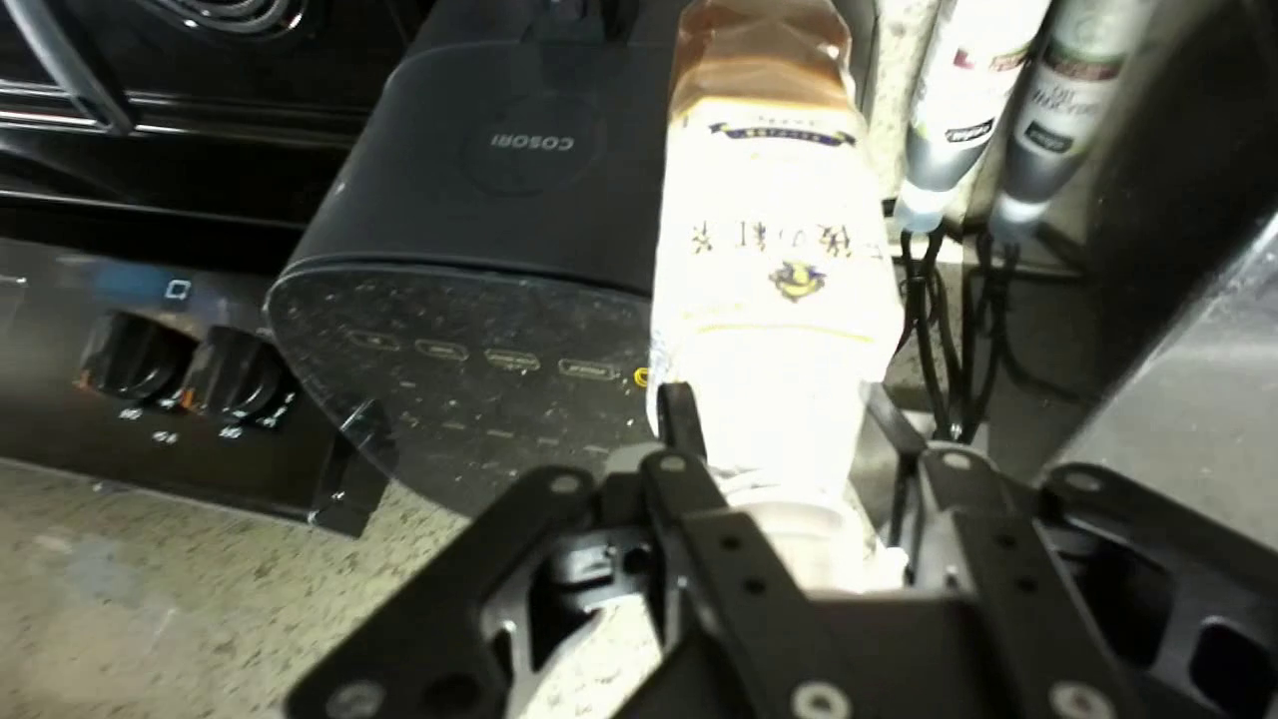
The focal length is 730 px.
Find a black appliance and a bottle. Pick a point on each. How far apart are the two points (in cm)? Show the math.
Black appliance: at (157, 402), depth: about 44.9 cm
Bottle: at (956, 141), depth: about 44.0 cm
Offset across the image: about 51.1 cm
Depth offset = 44.9 - 44.0 = 0.9 cm
Total distance = sqrt(offset across the image^2 + depth offset^2) = sqrt(51.1^2 + 0.9^2) = 51.1 cm
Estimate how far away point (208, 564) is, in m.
0.520
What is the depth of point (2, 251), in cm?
51.9
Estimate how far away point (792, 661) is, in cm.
7.4
